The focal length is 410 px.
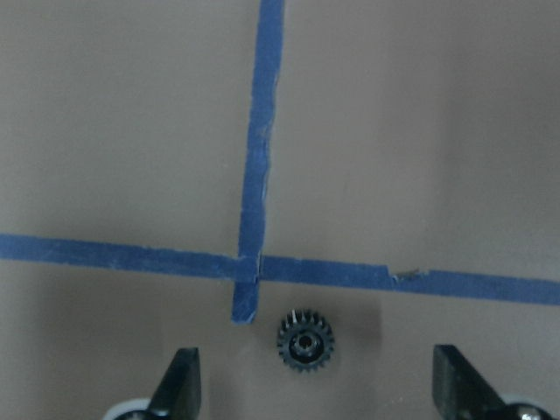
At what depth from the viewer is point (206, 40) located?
154 millimetres

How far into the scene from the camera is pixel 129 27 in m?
0.153

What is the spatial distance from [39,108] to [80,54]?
26 mm

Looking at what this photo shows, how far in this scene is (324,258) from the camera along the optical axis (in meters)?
0.160

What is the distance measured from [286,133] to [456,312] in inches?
3.88

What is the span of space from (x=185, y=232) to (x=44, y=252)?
56 millimetres

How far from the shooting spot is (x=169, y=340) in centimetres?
16.2

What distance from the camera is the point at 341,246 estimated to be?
160mm

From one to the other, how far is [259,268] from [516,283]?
0.103 m

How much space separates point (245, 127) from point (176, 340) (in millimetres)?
89

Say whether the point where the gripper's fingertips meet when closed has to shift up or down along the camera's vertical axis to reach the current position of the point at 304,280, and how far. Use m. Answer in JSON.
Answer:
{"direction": "up", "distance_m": 0.030}

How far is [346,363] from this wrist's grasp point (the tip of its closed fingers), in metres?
0.015

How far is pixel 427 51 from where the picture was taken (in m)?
0.155

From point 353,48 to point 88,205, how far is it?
119 millimetres

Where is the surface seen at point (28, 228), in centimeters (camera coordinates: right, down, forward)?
(-9.9, 0.7, 15.8)

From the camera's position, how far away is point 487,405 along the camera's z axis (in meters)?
0.110

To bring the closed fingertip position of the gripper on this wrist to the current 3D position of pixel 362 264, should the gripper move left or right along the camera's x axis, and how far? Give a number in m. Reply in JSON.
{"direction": "right", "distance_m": 0.019}

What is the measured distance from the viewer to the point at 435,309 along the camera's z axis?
0.534 feet

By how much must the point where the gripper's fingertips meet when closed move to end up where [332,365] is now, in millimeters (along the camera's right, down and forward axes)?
(8, 5, 4)

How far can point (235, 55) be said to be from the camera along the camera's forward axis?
15.4 centimetres

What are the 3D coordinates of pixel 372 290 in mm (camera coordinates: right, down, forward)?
(36, 32, 162)

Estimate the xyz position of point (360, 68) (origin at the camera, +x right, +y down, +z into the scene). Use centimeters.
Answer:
(3.0, -5.5, 15.5)
